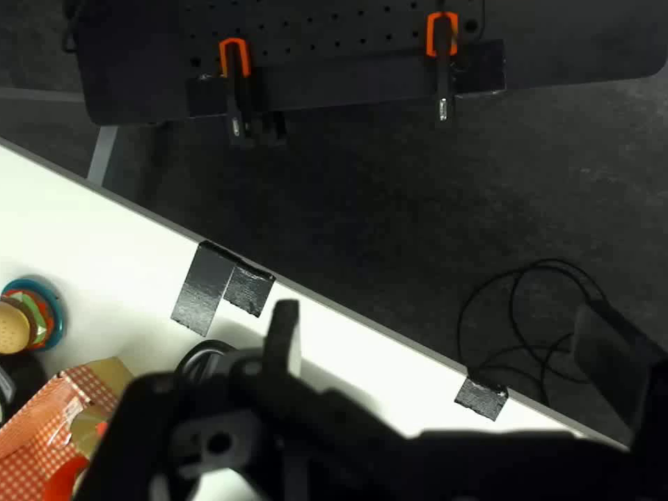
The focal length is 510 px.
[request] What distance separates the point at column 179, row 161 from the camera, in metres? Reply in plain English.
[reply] Relative to the camera, the point at column 179, row 161 sits at a depth of 1.432 meters.
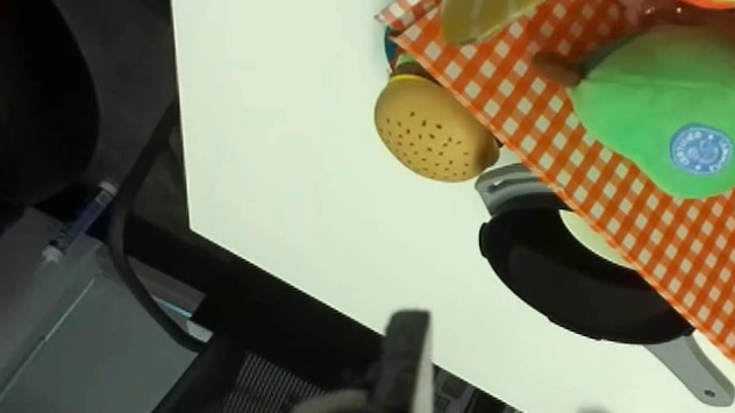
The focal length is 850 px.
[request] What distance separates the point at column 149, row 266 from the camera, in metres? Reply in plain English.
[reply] Relative to the camera, the point at column 149, row 266 sits at a depth of 3.131 meters.
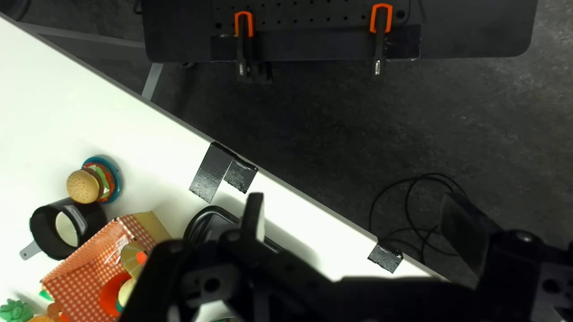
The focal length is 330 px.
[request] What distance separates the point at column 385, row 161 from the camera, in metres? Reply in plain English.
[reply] Relative to the camera, the point at column 385, row 161 sits at a depth of 1.294 meters.
